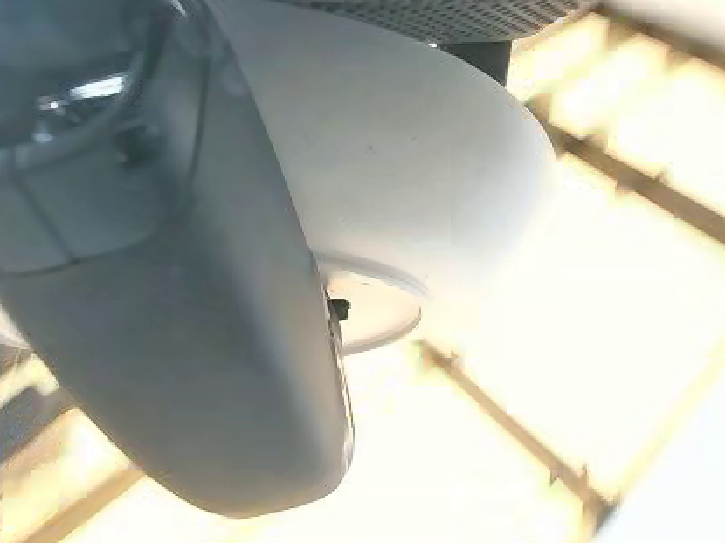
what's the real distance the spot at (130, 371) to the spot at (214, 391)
1 cm
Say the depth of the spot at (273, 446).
8 cm
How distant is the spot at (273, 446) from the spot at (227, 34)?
6 cm
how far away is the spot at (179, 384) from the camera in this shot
7 cm
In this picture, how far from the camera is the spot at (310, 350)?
8 cm
